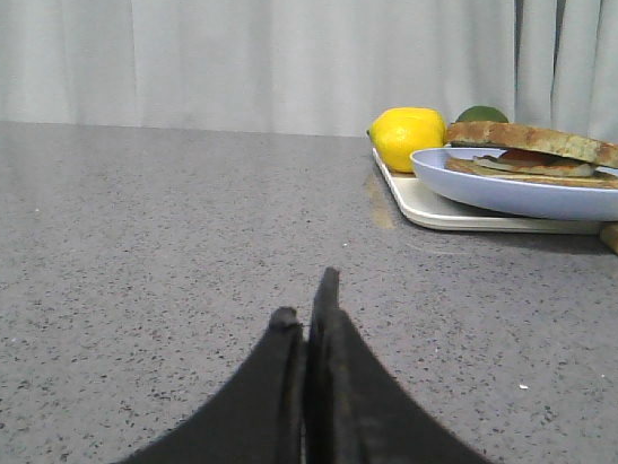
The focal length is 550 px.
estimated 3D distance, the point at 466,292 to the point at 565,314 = 5.8 centimeters
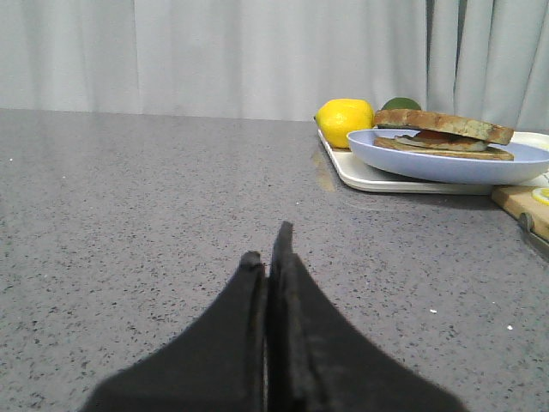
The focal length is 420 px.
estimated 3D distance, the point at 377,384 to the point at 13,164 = 53.9 centimeters
